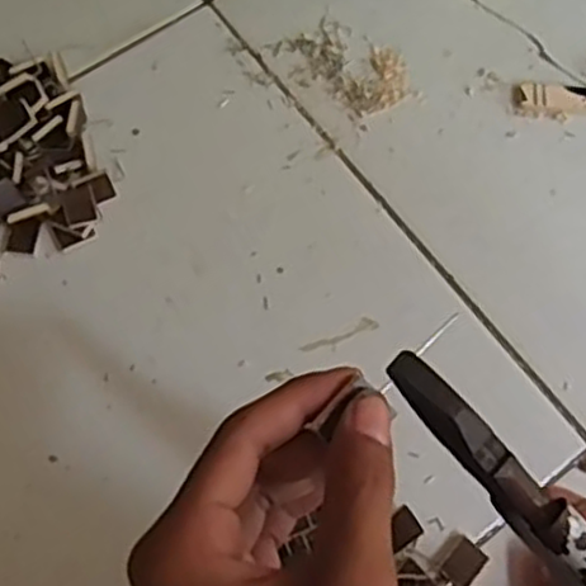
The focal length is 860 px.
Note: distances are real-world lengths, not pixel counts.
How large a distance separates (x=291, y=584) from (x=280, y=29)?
0.443 meters

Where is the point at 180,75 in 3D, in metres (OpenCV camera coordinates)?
(-0.078, -0.152, 0.591)

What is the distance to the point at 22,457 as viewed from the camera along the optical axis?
1.645 feet

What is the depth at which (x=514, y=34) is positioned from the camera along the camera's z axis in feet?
1.983

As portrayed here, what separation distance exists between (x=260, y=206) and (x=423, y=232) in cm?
10.7

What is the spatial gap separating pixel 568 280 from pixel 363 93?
0.185 m

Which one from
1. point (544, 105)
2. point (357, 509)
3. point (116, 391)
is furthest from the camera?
point (544, 105)

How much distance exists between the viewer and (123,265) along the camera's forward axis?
0.542 meters

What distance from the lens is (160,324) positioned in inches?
20.93

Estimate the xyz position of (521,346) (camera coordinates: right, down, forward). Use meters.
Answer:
(0.141, 0.032, 0.533)

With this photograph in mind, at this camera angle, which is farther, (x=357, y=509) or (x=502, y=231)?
(x=502, y=231)

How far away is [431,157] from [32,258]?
266mm

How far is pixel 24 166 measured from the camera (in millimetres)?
542

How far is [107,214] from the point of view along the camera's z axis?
0.551 metres

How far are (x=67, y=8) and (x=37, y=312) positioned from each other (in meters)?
0.228

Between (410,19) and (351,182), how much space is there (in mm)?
136

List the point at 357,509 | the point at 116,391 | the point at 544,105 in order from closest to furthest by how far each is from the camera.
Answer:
the point at 357,509
the point at 116,391
the point at 544,105

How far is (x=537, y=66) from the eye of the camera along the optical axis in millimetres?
597

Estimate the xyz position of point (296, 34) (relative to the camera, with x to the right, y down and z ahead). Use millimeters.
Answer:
(3, -184, 600)

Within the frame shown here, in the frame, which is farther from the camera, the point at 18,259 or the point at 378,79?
the point at 378,79

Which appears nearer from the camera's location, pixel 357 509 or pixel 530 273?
pixel 357 509

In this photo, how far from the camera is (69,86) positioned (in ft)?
1.878

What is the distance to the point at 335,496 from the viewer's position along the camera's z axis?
0.266 meters
